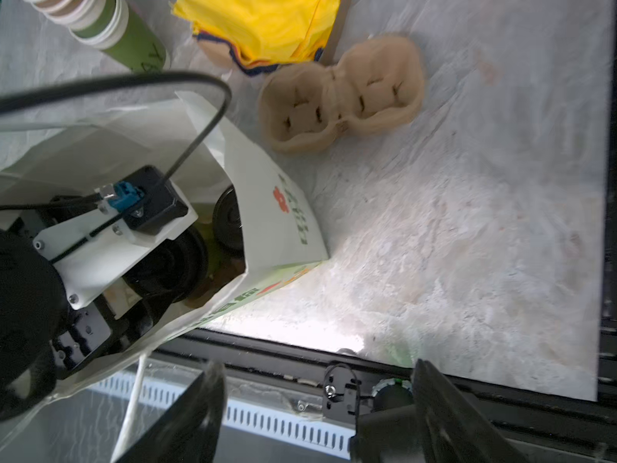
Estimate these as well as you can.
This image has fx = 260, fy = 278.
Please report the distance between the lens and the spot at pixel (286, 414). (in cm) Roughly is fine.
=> About 38 cm.
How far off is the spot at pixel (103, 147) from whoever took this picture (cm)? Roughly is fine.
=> About 19 cm from the camera.
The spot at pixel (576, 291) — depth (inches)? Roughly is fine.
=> I'd estimate 13 in.
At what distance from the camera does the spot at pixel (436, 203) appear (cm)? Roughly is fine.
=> Estimated at 37 cm.
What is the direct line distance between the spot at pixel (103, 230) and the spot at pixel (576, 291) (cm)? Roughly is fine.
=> Just about 50 cm.
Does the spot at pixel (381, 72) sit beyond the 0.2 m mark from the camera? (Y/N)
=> Y
